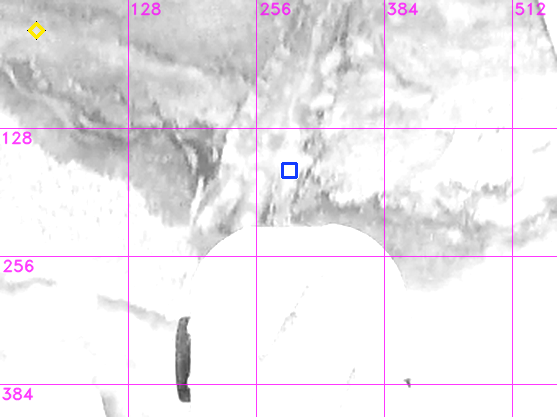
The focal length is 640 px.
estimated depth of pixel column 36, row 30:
12.6in
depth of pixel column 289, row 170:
11.0in
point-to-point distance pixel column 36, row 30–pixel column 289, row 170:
5.9in
